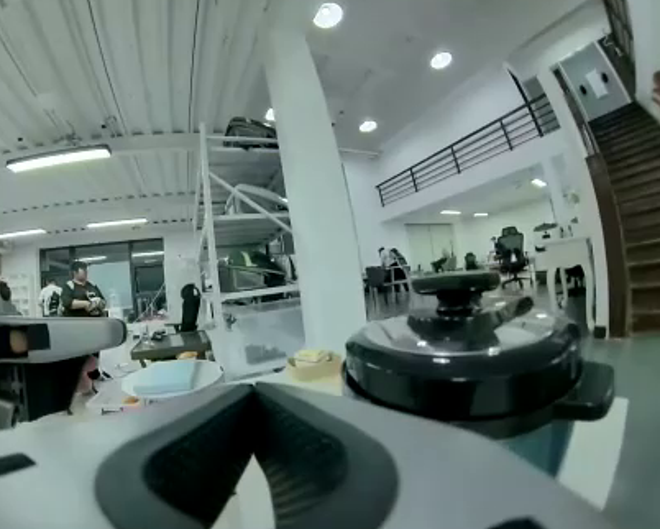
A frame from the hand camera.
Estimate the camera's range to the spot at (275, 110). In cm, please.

133.2

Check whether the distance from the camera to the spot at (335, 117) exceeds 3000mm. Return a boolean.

True

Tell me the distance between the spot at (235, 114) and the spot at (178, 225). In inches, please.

154.2

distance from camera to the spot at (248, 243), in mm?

2227

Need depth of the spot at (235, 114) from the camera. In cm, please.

214.8

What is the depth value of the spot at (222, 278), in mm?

1329

